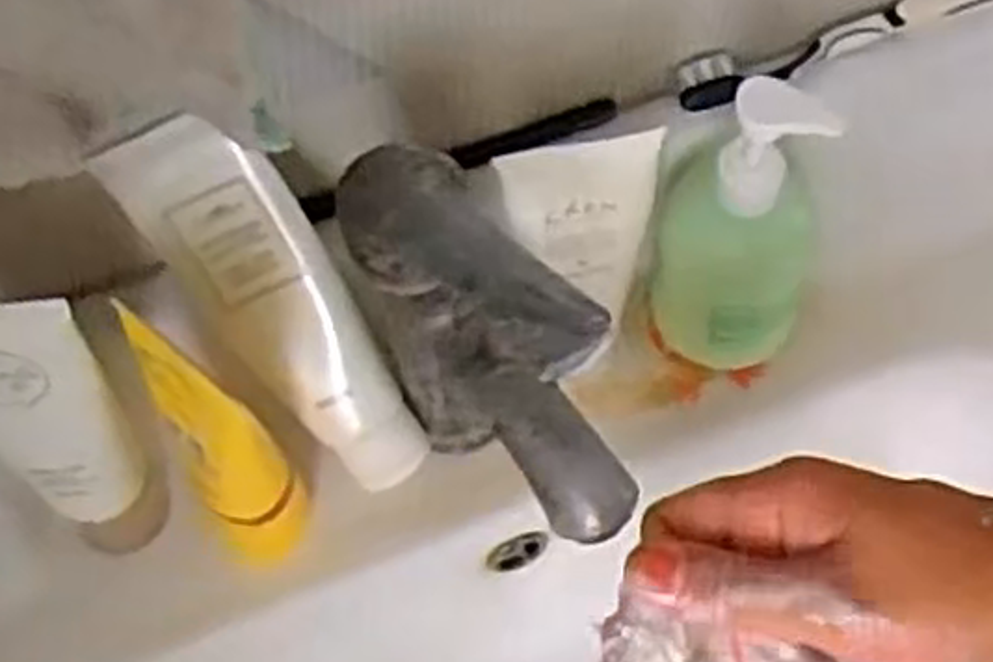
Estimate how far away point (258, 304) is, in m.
0.510
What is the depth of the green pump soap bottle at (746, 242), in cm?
54.5
